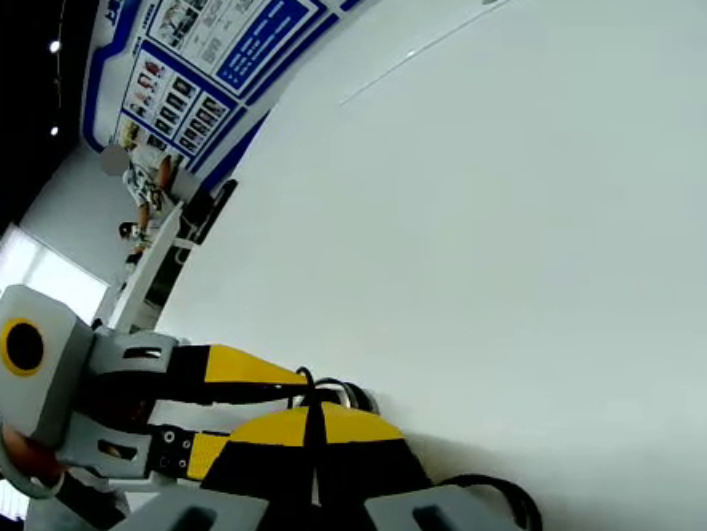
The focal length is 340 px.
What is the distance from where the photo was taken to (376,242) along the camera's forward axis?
20.4 centimetres

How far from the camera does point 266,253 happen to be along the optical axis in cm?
32.5

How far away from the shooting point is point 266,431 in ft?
0.267

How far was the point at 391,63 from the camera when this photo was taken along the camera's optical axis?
0.363 meters

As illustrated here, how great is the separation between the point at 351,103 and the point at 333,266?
259 millimetres

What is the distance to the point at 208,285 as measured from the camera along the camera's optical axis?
0.423m

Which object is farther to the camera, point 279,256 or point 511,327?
point 279,256

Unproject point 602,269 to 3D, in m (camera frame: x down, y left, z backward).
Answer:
(0.003, -0.089, -0.097)

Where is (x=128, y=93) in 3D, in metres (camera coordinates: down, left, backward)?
(-1.682, 2.166, -2.462)

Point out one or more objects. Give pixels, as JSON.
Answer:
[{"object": "thin black rubber ring", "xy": [304, 373]}]

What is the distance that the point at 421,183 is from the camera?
201 millimetres

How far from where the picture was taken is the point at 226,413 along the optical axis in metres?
0.226

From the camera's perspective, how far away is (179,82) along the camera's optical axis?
2.315 m

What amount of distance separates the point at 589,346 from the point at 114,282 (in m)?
4.474

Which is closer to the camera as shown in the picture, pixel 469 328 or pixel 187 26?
pixel 469 328

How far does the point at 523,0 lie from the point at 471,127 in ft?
0.595

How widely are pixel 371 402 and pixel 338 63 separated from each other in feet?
2.128

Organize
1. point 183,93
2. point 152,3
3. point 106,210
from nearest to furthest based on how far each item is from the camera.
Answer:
point 152,3, point 183,93, point 106,210
